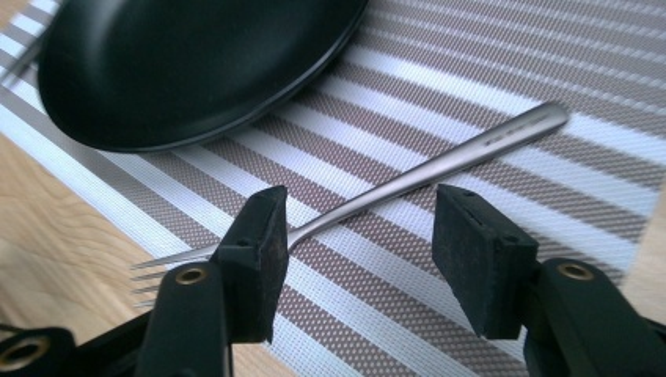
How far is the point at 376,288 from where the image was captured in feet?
0.45

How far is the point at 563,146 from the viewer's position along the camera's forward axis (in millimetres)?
139

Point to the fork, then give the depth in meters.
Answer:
[440,162], 0.145 meters

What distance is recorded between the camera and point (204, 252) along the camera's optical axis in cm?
16.1

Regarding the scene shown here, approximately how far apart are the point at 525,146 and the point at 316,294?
107 mm

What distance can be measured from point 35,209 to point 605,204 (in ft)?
0.94

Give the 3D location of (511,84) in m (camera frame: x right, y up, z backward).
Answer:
(0.082, 0.048, -0.156)

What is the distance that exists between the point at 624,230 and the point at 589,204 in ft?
0.04

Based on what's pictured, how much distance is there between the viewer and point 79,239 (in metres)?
0.18

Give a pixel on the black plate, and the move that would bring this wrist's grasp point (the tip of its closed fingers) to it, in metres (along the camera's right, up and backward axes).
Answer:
[195, 65], offset (-0.089, 0.079, -0.087)

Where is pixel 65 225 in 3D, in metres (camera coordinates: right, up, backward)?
(-0.149, -0.021, -0.188)

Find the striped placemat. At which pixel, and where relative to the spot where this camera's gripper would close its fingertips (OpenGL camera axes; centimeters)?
(504,71), offset (7.2, 6.1, -4.6)

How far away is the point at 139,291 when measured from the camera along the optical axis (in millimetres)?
162

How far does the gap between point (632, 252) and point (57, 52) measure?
309mm

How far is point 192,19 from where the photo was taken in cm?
21.6

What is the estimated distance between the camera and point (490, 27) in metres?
0.17

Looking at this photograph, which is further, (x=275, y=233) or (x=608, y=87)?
(x=608, y=87)

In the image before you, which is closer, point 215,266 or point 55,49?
point 215,266

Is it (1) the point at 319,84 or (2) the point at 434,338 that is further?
(1) the point at 319,84

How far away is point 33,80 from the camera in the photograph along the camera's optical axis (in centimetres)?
24.8
